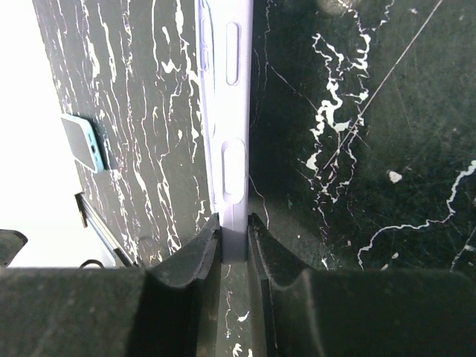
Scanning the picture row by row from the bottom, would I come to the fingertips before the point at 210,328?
No
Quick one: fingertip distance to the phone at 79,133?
Around 35 cm
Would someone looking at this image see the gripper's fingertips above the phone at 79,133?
No
